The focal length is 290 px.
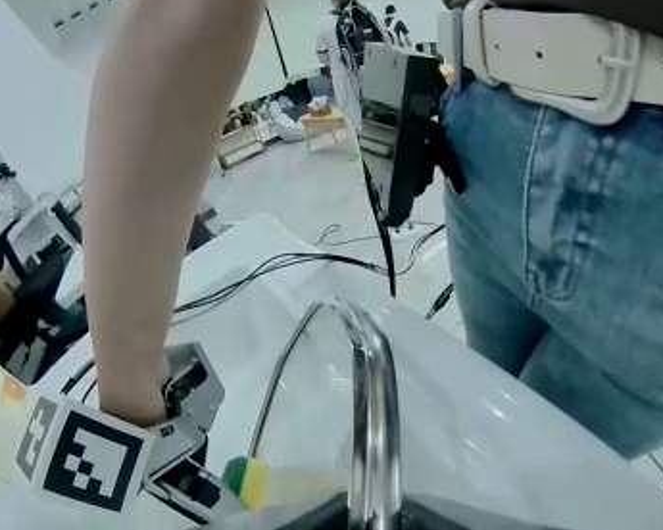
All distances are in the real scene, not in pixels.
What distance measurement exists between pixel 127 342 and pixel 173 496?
0.11m

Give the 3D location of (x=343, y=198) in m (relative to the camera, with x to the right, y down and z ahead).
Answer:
(0.078, -0.477, 2.133)

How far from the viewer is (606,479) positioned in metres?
0.10

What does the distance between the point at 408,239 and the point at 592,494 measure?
151.9 cm

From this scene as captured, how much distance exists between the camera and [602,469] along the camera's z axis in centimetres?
10.7

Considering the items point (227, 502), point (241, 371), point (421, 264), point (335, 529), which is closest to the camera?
point (335, 529)

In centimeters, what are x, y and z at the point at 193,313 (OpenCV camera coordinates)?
(-18.3, 5.8, 36.7)

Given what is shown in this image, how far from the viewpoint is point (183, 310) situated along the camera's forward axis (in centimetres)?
36.7

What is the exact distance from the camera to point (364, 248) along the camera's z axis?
165.2 centimetres

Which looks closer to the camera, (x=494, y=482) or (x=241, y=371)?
(x=494, y=482)

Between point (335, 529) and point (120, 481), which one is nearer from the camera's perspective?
point (335, 529)

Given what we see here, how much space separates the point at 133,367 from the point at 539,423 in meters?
0.28

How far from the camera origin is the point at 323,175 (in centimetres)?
253.0

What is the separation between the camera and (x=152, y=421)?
0.17 metres

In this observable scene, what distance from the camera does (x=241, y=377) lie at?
0.37 meters

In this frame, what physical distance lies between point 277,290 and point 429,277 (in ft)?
3.64

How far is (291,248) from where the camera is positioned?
15.02 inches

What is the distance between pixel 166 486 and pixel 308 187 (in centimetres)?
242.2

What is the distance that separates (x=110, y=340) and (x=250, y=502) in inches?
6.87

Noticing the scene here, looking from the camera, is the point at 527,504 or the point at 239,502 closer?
the point at 527,504

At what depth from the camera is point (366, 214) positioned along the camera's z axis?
190.1cm

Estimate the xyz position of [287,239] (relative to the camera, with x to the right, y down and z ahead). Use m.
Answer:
(-0.058, -0.035, 0.395)

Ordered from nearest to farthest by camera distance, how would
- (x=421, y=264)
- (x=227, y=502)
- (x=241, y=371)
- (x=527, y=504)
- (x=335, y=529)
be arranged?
(x=335, y=529) < (x=527, y=504) < (x=227, y=502) < (x=241, y=371) < (x=421, y=264)
